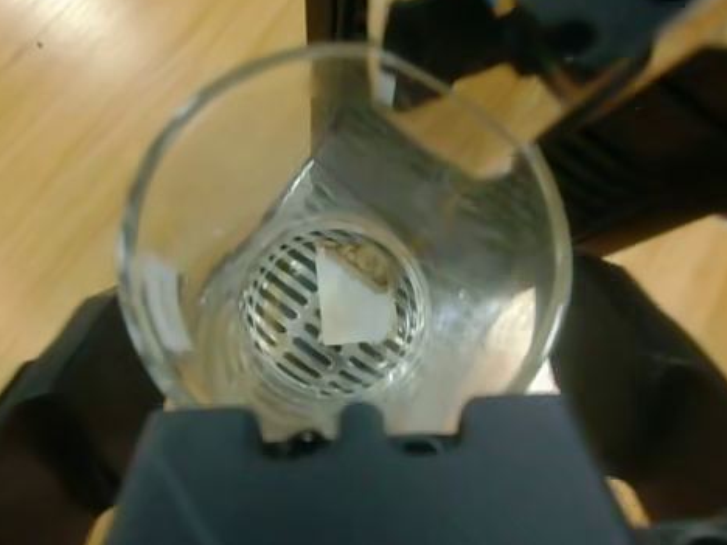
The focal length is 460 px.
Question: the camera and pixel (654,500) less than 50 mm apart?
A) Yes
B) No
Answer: B) No

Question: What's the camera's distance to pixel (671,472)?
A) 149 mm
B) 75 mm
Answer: B) 75 mm

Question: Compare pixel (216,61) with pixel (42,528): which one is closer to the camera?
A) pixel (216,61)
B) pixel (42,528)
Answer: B) pixel (42,528)

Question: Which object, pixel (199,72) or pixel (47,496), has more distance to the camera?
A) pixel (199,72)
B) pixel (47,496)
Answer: A) pixel (199,72)

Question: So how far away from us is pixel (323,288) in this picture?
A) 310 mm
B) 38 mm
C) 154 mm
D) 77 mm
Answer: C) 154 mm

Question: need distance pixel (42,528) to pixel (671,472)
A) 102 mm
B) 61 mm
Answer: A) 102 mm

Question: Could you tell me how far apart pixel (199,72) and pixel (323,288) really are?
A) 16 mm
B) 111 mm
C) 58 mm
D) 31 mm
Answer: B) 111 mm

